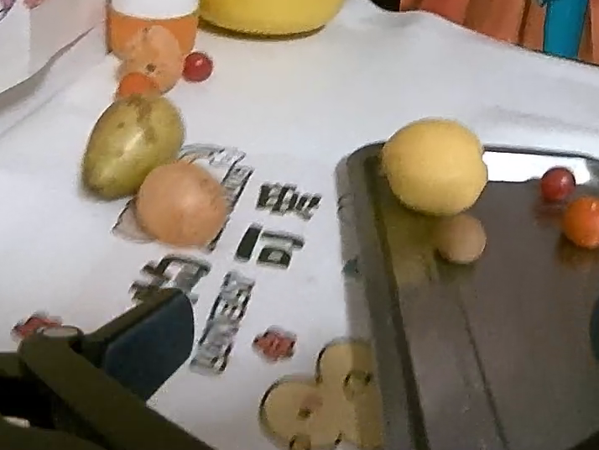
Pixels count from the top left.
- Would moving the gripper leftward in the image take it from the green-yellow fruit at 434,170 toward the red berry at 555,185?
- No.
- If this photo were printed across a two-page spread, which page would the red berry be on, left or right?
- Right.
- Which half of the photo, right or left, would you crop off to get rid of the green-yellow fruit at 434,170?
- Right.
